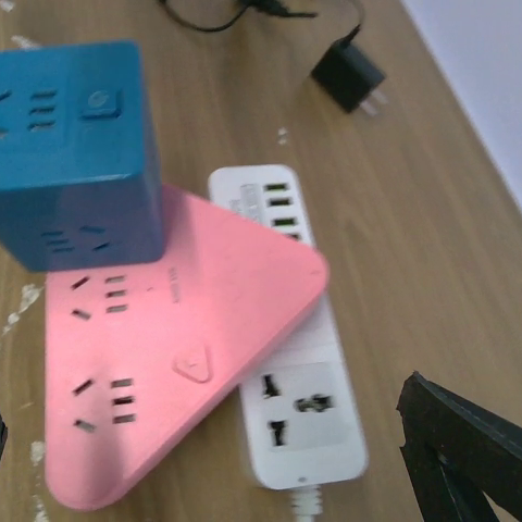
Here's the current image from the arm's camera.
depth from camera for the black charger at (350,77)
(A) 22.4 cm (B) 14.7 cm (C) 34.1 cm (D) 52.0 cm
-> (C)
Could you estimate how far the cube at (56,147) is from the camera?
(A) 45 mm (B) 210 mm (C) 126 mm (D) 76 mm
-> (C)
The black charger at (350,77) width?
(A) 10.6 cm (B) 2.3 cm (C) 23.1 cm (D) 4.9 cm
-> (D)
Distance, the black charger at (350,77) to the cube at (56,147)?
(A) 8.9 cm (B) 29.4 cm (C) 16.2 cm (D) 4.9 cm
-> (B)
